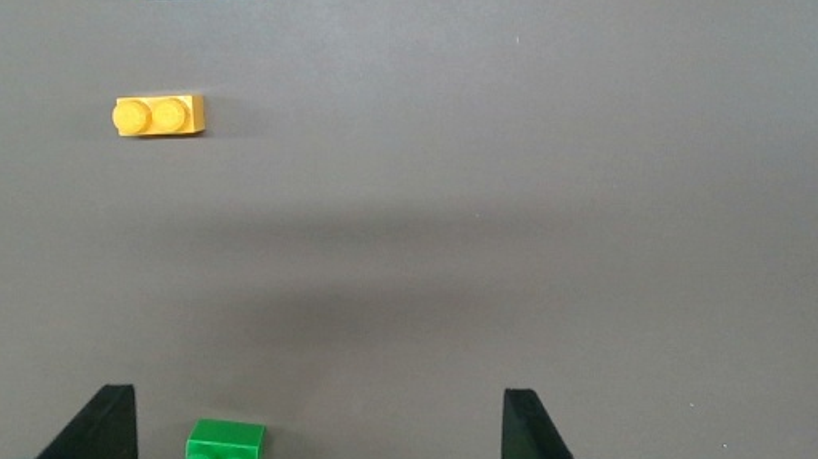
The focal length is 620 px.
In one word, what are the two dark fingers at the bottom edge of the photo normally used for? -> Gripping
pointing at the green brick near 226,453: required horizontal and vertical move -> left by 10.8 cm and down by 21.8 cm
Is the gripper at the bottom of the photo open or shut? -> The gripper is open.
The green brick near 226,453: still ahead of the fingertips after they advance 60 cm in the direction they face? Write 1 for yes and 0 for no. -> 0
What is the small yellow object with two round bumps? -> It is a toy building brick.
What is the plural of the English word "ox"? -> Oxen
